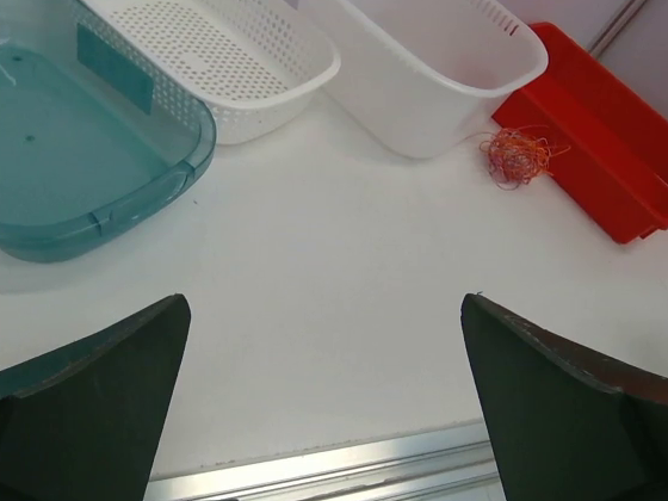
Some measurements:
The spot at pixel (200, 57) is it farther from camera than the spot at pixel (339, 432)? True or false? True.
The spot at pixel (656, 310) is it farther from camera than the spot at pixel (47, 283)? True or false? True.
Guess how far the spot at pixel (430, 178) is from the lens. 66.6 cm.
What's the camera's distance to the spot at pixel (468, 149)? 73.7 cm.
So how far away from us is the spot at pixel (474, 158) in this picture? 72.9 cm.
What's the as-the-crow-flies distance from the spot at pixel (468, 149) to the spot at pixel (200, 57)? 42.0 cm.
